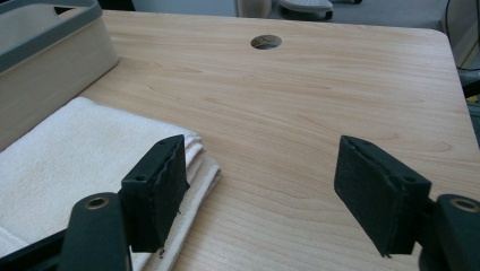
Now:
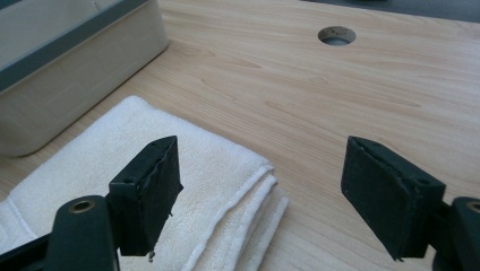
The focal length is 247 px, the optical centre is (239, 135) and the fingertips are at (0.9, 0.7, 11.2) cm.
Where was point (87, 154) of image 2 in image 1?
[35, 145]
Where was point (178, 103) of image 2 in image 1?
[127, 107]
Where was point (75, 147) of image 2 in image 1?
[23, 141]
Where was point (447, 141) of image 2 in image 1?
[350, 111]
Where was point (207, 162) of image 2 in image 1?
[145, 139]
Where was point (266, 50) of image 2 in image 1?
[206, 58]
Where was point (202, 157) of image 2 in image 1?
[139, 135]
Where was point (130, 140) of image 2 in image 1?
[76, 130]
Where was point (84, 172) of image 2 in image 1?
[31, 159]
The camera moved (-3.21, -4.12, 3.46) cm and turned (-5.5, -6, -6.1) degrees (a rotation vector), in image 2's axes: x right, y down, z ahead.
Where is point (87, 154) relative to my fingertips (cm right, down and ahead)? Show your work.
Same point in image 1: (35, 145)
Lens distortion: small
With the camera's turn undone = (35, 145) rotated by (5.5, 6, 6.1) degrees = (76, 103)
Shift in y = 103 − 154 = -51 px
Pixels from centre = 103 − 135 = -32 px
Depth = (focal length × move down − pixels from centre × move ahead) / shift = (247 × (-4.12) − (-32) × 3.46) / (-51) = (-1017.64 − (-110.72)) / (-51) = -906.92 / (-51) = 17.8 cm
Right of the camera = (x − centre x) × depth / focal length = (87 − 239) × 17.8 / 247 = -11.0 cm
Down from the camera = (y − centre y) × depth / focal length = (154 − 135) × 17.8 / 247 = 1.4 cm
Offset = (right, down, depth) − fingertips = (-11.0, 1.4, 17.8) − (0.9, 0.7, 11.2) = (-11.9, 0.7, 6.6) cm
Would the fingertips close on that exact spot? no
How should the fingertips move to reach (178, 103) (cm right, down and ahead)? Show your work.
Same point in image 1: (127, 107)
Lens distortion: small
With the camera's turn undone = (127, 107) rotated by (5.5, 6, 6.1) degrees = (160, 74)
Shift in y = 74 − 103 = -29 px
Pixels from centre = 74 − 135 = -61 px
Depth = (focal length × move down − pixels from centre × move ahead) / shift = (247 × (-4.12) − (-61) × 3.46) / (-29) = (-1017.64 − (-211.06)) / (-29) = -806.58 / (-29) = 27.8 cm
Right of the camera = (x − centre x) × depth / focal length = (178 − 239) × 27.8 / 247 = -6.9 cm
Down from the camera = (y − centre y) × depth / focal length = (103 − 135) × 27.8 / 247 = -3.6 cm
Offset = (right, down, depth) − fingertips = (-6.9, -3.6, 27.8) − (0.9, 0.7, 11.2) = (-7.8, -4.3, 16.6) cm
Would the fingertips close on that exact spot? no
